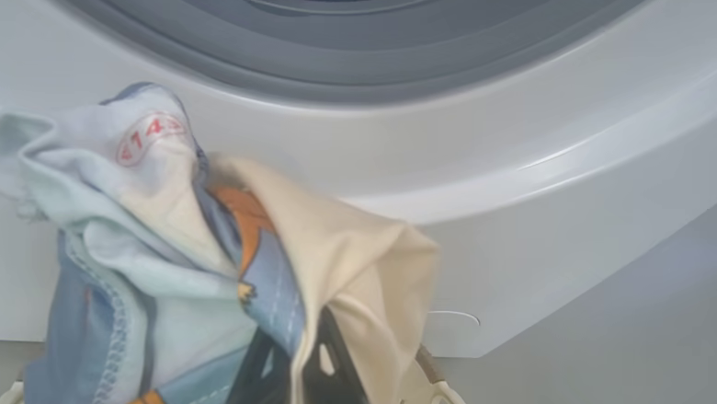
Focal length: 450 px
From the look of it, the spot at pixel x=345, y=155 is 242mm from the camera.
When the spot at pixel x=273, y=1 and the spot at pixel x=464, y=259 are compared by camera distance, the farther is the spot at pixel x=464, y=259.
The range from the camera to the spot at pixel x=396, y=60 is 228mm.
Measured from the camera, the closer of the spot at pixel x=94, y=47 and the spot at pixel x=535, y=385 is the spot at pixel x=94, y=47.
The spot at pixel x=327, y=129 has a depth from the camera of 229mm.
